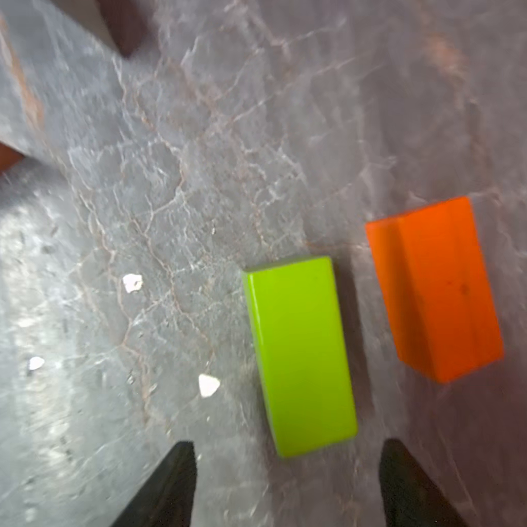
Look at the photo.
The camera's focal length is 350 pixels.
[INFO] planar TCP move to the orange block @ <437, 287>: right by 55mm / up by 26mm
[INFO] gripper advance to level with the orange block @ <437, 287>: 47mm
[INFO] the green block @ <301, 357> vertical misalignment, end effector frame: up by 10mm
[INFO] the green block @ <301, 357> forward separation from the jaw tips along the approach axis: 30mm
